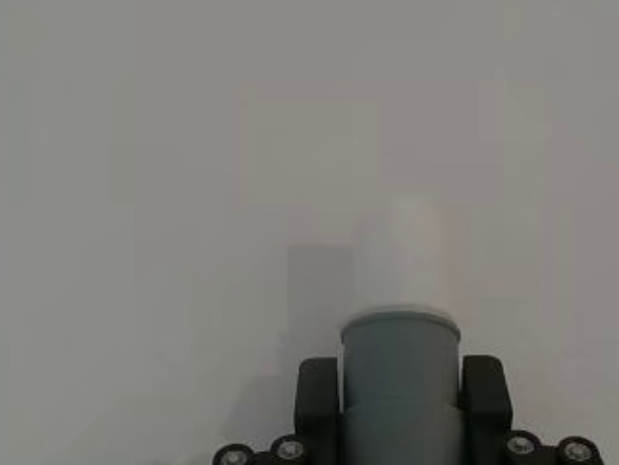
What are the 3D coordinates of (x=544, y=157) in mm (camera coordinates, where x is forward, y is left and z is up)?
(225, -71, 23)

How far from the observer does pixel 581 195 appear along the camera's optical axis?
21.5cm

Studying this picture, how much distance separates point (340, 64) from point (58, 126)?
0.09 metres

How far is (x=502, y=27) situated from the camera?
0.26 m

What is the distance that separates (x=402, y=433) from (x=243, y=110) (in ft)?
0.42

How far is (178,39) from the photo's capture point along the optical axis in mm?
264

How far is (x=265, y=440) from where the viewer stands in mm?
175

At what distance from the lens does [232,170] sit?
22.6 centimetres

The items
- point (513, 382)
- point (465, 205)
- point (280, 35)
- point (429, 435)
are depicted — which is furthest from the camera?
point (280, 35)

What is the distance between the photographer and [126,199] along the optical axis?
0.22 m

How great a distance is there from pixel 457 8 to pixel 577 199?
91 millimetres

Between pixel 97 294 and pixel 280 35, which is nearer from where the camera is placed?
pixel 97 294

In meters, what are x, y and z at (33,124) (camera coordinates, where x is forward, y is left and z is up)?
(0.240, 0.083, 0.032)

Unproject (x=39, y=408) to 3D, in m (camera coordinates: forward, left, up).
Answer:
(0.183, 0.064, -0.042)

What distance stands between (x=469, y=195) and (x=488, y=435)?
0.292ft

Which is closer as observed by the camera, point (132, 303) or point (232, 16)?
point (132, 303)

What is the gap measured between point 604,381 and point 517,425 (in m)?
0.03

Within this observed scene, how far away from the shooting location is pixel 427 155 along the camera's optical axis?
0.747 feet

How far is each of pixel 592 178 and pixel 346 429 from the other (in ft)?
0.38

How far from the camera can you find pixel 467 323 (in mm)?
191

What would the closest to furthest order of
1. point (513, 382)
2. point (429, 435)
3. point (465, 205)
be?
point (429, 435) < point (513, 382) < point (465, 205)

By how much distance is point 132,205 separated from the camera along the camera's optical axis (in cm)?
22.0
